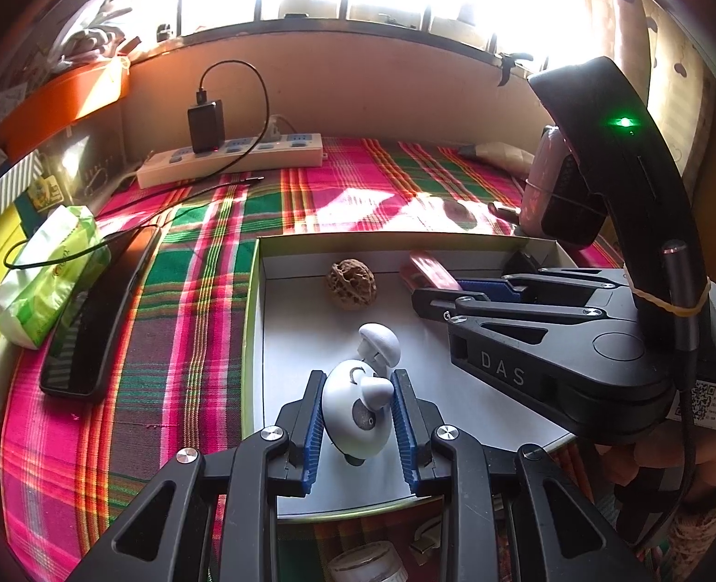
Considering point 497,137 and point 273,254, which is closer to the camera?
point 273,254

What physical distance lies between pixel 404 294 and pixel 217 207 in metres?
0.196

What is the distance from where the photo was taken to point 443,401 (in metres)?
0.136

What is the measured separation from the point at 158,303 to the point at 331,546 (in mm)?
177

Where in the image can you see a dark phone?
(100, 316)

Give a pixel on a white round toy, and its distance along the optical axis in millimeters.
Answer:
(354,415), 95 millimeters

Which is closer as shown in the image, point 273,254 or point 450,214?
point 273,254

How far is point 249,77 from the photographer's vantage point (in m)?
0.338

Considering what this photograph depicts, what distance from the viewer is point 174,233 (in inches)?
8.41

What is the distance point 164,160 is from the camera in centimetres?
28.5

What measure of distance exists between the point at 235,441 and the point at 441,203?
0.280m

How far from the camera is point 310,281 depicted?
0.183 m

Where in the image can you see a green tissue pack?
[49,274]

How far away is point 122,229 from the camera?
214mm

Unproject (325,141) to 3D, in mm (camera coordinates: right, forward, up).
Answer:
(-51, 402, 236)

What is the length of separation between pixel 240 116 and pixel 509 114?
0.495 meters

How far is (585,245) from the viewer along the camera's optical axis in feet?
0.825

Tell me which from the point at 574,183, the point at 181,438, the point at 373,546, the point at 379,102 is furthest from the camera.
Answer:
the point at 379,102

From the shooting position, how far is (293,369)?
140 millimetres

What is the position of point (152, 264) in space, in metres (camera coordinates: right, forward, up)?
(-0.163, 0.183, 0.023)
